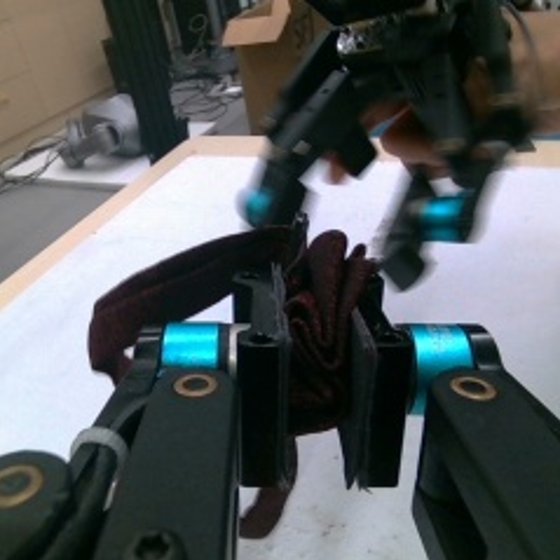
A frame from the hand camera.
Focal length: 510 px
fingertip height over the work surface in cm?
About 17.3 cm
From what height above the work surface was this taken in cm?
About 24.6 cm
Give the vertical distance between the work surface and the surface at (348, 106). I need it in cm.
About 17.2 cm
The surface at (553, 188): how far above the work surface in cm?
About 0.0 cm
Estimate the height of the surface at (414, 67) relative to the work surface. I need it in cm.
About 18.7 cm
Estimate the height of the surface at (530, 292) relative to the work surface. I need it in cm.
About 0.0 cm
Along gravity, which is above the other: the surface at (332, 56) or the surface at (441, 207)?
The surface at (332, 56)
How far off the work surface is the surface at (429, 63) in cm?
About 19.0 cm
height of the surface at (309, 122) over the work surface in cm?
About 17.0 cm
